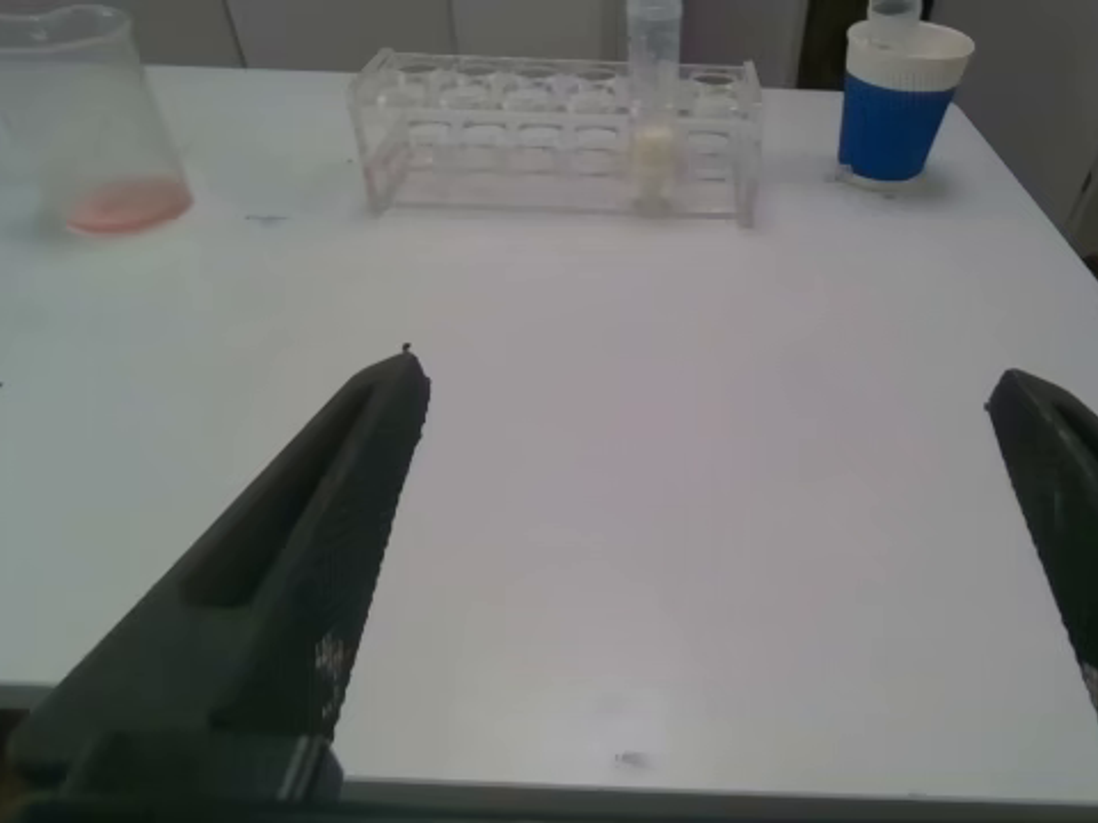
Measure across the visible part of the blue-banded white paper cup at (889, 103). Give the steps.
Actual size ≈ 6.2 cm
Opposite edges: (846, 100), (946, 108)
Size in the image = √((946 − 846)² + (108 − 100)²) = 100 px
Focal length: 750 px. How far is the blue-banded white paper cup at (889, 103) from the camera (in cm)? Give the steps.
Depth = focal length × actual size ÷ size in the image = 750 × 6.2 ÷ 100 = 46.5 cm
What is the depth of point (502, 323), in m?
0.379
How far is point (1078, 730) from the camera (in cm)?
23.0
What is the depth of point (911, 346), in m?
0.374
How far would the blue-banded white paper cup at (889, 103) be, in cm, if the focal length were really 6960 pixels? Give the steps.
Depth = focal length × actual size ÷ size in the image = 6960 × 6.2 ÷ 100 = 431.5 cm
